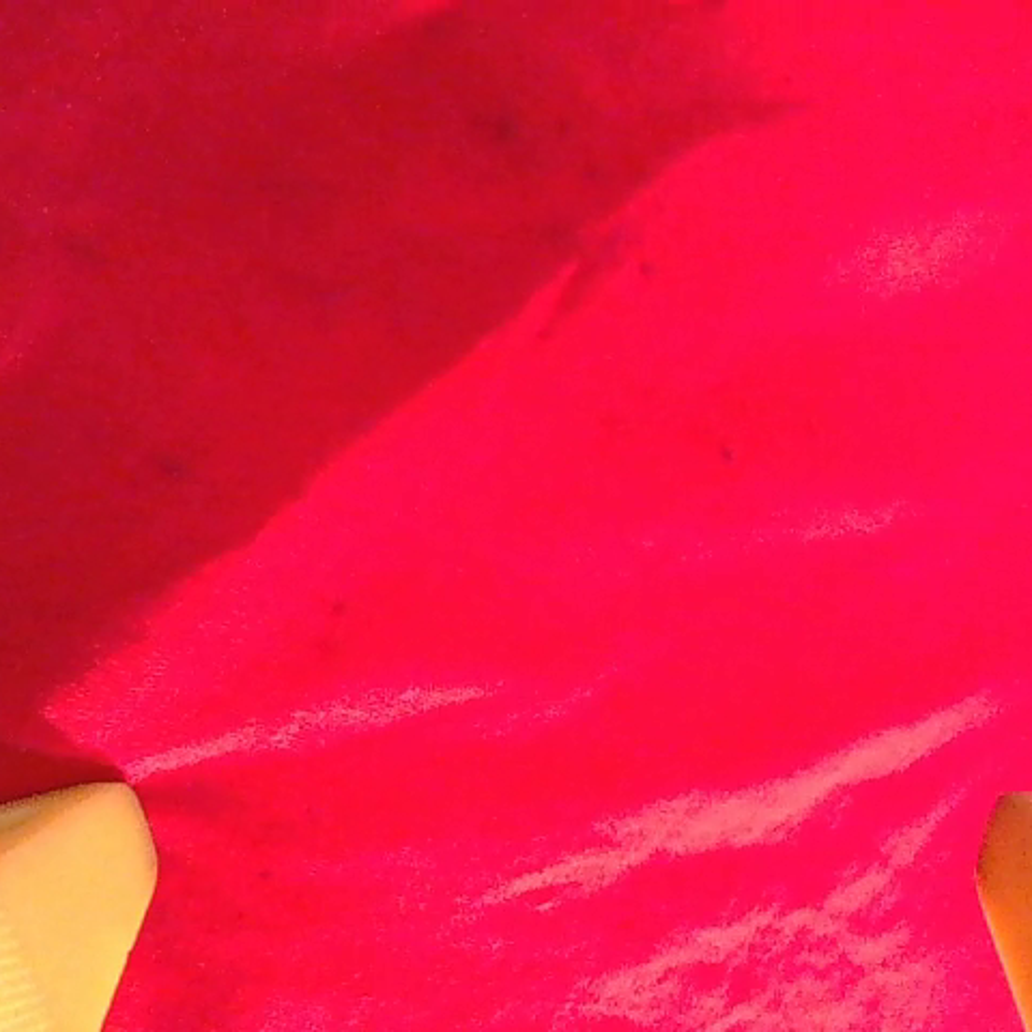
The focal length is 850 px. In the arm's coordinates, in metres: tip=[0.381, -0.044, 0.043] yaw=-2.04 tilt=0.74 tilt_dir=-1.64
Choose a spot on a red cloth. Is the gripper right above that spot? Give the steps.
Red cloth: at (568, 467)
Spot straight below the gripper: (431, 749)
Offset right in the image ~ 0.024 m
Offset up in the image ~ 0.037 m
Image right, in the arm's axes = (cos(yaw), sin(yaw)) = (cos(-2.04), sin(-2.04)) = (-0.452, -0.892)
Image up, in the arm's axes = (-sin(yaw), cos(yaw)) = (0.892, -0.452)
Move = offset right * image right + offset up * image up = 0.024 * (-0.452, -0.892) + 0.037 * (0.892, -0.452) = (0.022, -0.038) m
New position = tip + move = (0.381, -0.044) + (0.022, -0.038) = (0.403, -0.082) m
Distance to move = sqrt(0.022**2 + (-0.038)**2) = 0.044 m
Lined up (within 0.02 m)? 0.044 >= 0.02, so no
